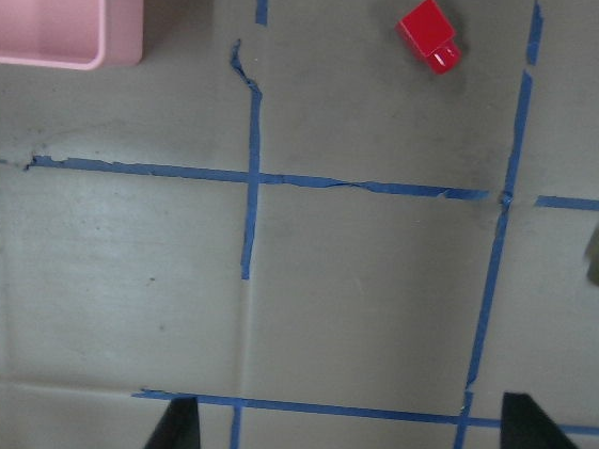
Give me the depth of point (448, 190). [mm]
462
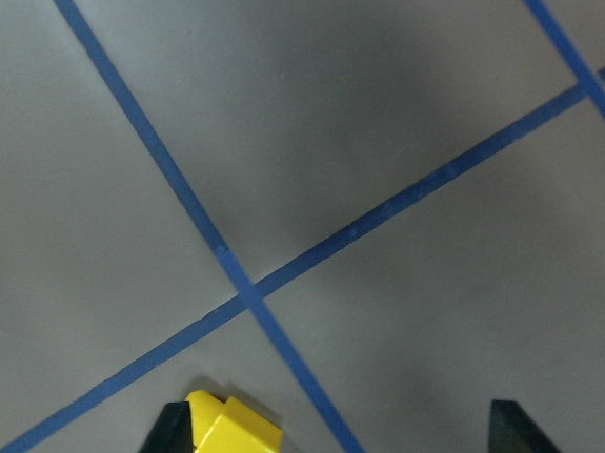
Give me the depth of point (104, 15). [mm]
280
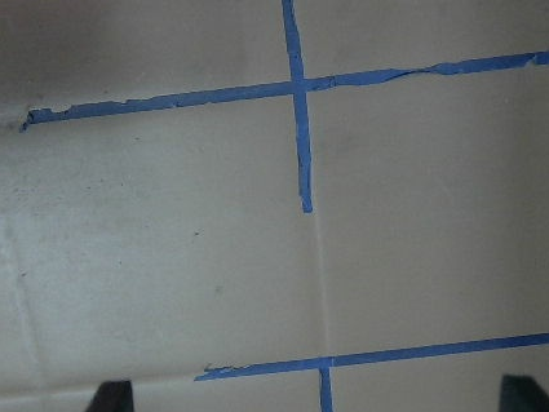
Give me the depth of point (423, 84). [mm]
457
